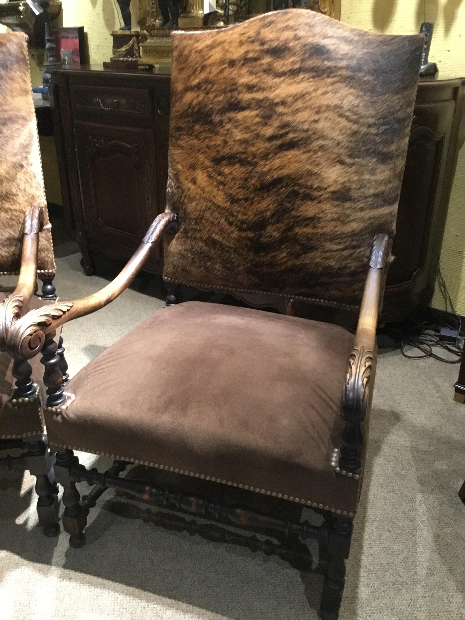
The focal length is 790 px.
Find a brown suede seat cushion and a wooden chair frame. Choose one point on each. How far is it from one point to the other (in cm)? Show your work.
Brown suede seat cushion: pixel (221, 400), depth ~ 148.7 cm
Wooden chair frame: pixel (187, 500), depth ~ 158.8 cm
Offset in the image plane ~ 22.4 cm
Depth offset = 158.8 - 148.7 = 10.1 cm
Distance = sqrt(offset in the image plane**2 + depth offset**2) = sqrt(22.4**2 + 10.1**2) = 24.6 cm
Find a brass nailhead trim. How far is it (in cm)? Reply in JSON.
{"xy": [202, 476], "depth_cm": 150.4}
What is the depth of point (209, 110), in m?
1.748
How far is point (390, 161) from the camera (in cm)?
162.9
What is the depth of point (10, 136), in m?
1.821
